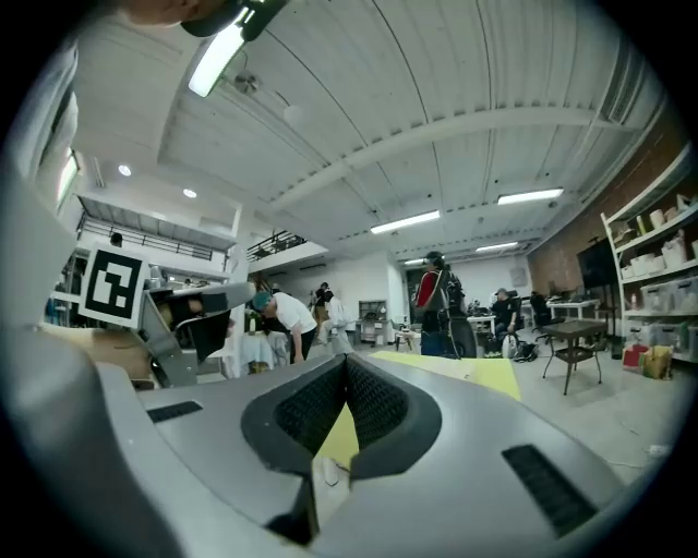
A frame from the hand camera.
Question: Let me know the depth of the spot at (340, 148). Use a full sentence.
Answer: Looking through the camera, the spot at (340, 148) is about 174cm away.

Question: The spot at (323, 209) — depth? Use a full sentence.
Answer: The depth of the spot at (323, 209) is 306cm.

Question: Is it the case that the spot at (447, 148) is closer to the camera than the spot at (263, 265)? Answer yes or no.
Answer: Yes

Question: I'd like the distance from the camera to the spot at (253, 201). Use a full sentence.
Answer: The z-distance from the camera to the spot at (253, 201) is 244cm.

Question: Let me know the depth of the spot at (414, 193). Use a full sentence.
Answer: The spot at (414, 193) sits 253cm from the camera.

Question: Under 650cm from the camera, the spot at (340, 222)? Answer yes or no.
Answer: Yes

